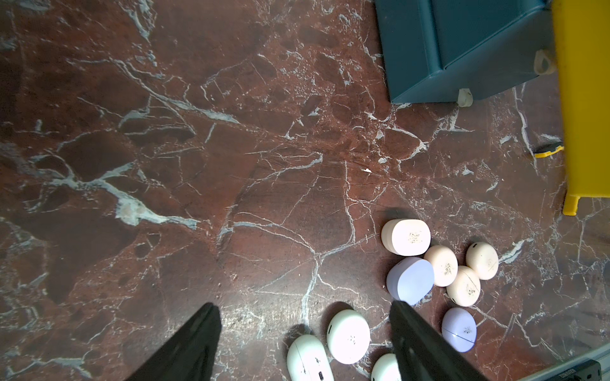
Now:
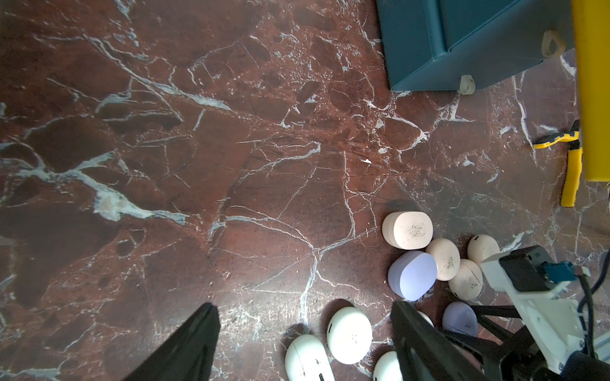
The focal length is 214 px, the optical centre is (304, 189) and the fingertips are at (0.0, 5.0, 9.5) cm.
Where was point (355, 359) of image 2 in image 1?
[353, 359]
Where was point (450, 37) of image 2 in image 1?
[445, 56]
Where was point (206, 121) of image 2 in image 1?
[217, 134]
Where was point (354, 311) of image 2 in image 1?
[353, 313]
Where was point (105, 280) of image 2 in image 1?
[124, 279]
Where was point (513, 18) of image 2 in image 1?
[503, 41]
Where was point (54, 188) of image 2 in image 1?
[81, 195]
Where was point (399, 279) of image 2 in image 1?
[397, 284]
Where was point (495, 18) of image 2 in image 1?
[485, 41]
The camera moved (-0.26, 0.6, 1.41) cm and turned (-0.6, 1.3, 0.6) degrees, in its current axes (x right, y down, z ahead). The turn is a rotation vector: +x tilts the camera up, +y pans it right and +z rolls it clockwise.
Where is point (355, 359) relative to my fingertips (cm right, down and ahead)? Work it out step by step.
Same point in image 1: (353, 359)
Lens distortion: small
Corrected for the turn = (353, 359) rotated by (0.6, -1.3, -0.6) degrees = (349, 354)
Parallax in x = 349 - 355 = -6 px, too small to triangulate
Depth by eye ≈ 21.5 cm
Right of the camera ≈ 5.1 cm
Down from the camera ≈ 16.0 cm
Offset = (right, down, depth) - fingertips = (5.1, 16.0, 21.5) - (0.0, 5.0, 9.5) = (5.1, 11.0, 12.0) cm
Would closing now pinch that exact spot? no
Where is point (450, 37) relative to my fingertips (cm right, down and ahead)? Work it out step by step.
Same point in image 1: (445, 56)
Lens distortion: small
Corrected for the turn = (445, 56) rotated by (0.6, -1.3, -0.6) degrees = (438, 53)
Parallax in y = 53 - 37 = 16 px
Pixels from centre = 53 - 189 = -136 px
Depth = (focal length * move down - pixels from centre * move ahead) / parallax = (214 * 0.6 - (-136) * 1.41) / 16 = (128.4 - (-191.76)) / 16 = 320.16 / 16 = 20.0 cm
Right of the camera ≈ 13.7 cm
Down from the camera ≈ -13.4 cm
Offset = (right, down, depth) - fingertips = (13.7, -13.4, 20.0) - (0.0, 5.0, 9.5) = (13.7, -18.4, 10.5) cm
Would closing now pinch that exact spot? no
